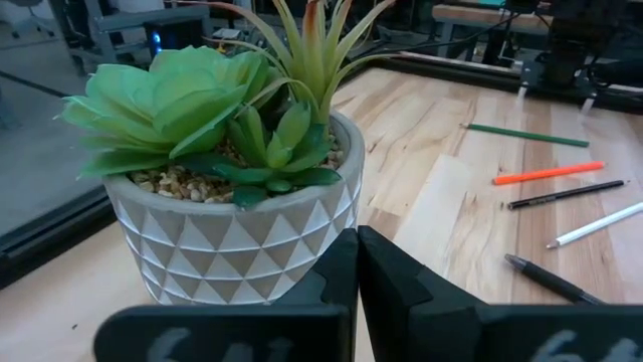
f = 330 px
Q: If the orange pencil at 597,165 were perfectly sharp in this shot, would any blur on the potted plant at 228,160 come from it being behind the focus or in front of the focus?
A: In front of the focus
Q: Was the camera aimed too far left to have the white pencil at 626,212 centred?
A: Yes
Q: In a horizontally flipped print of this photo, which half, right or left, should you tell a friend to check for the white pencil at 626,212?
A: Left
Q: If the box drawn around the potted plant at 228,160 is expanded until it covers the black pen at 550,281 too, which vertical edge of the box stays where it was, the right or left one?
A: Left
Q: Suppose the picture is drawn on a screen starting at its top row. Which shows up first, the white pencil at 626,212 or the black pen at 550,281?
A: The white pencil
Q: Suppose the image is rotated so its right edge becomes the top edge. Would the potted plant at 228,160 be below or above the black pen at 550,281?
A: Below
